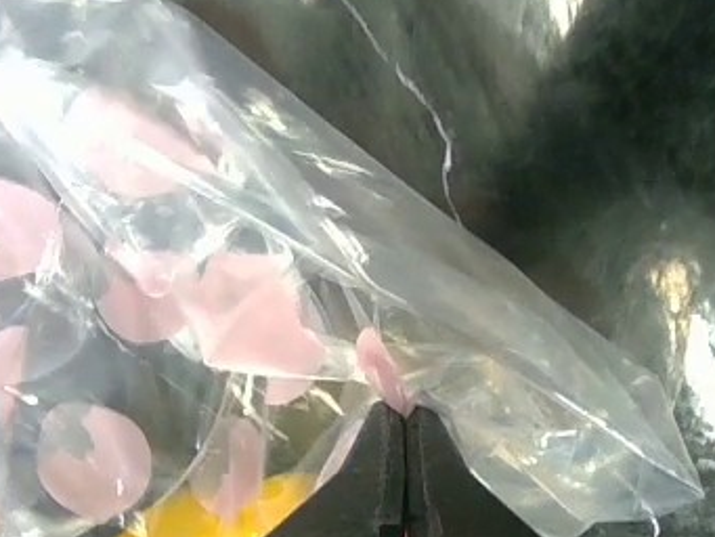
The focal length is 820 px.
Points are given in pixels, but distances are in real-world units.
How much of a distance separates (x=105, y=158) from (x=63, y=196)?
12 millimetres

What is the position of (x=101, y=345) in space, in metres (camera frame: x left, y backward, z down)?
(0.048, -0.157, 0.015)

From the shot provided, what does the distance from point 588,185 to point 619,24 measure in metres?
0.027

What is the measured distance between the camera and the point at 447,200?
136mm

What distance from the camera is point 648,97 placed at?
0.106 meters

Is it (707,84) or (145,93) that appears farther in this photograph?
(145,93)

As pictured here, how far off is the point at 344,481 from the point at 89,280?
0.069m

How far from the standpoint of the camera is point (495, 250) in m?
0.137

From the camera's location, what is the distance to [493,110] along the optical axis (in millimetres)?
119

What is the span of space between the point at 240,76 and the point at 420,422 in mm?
60

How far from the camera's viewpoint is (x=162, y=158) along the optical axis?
132 millimetres

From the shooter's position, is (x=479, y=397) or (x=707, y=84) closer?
(x=707, y=84)

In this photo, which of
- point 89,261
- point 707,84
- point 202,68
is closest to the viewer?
point 707,84

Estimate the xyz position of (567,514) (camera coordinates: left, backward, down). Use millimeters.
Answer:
(-44, -169, 52)

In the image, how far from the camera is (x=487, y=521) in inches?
3.52

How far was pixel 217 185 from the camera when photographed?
0.132 m

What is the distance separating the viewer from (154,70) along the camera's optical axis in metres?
0.126

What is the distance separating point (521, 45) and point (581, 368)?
0.058 meters

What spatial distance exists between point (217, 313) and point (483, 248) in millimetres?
48

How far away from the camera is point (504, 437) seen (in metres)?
0.147

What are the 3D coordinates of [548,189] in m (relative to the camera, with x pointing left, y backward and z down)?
(-0.029, -0.125, -0.012)

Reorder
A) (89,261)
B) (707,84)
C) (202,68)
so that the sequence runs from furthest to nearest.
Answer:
(89,261) → (202,68) → (707,84)

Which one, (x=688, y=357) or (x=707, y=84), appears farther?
(x=688, y=357)
